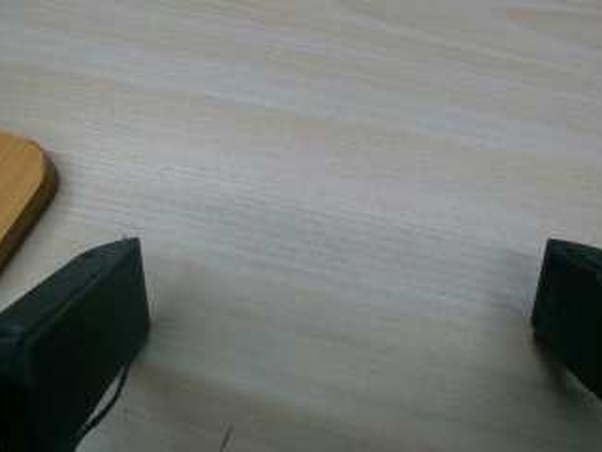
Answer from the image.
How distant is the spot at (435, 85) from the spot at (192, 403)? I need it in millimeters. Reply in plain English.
distance from the spot at (192, 403) to the spot at (435, 85) is roughly 118 mm

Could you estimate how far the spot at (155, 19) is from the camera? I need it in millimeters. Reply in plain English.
The range from the camera to the spot at (155, 19) is 149 mm.

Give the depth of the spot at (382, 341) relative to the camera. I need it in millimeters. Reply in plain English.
The spot at (382, 341) lies at roughly 97 mm from the camera.

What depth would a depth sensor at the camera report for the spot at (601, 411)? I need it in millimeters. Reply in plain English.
The picture puts the spot at (601, 411) at a depth of 90 mm.

